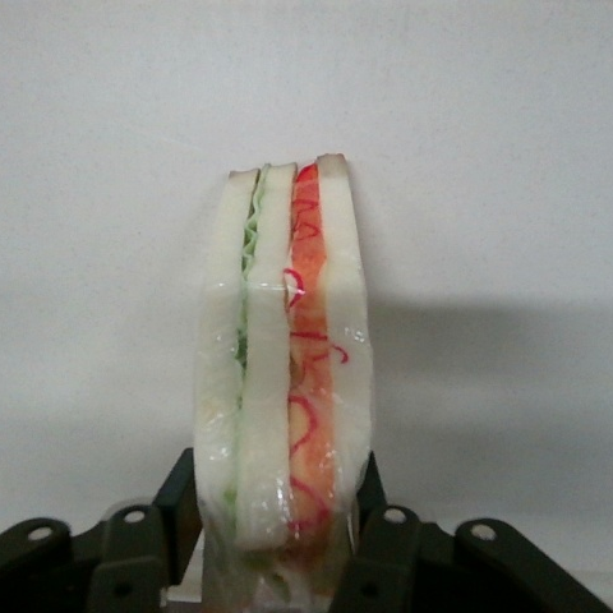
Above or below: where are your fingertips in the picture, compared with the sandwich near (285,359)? below
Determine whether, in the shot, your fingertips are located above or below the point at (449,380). below
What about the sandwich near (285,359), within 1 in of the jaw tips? no
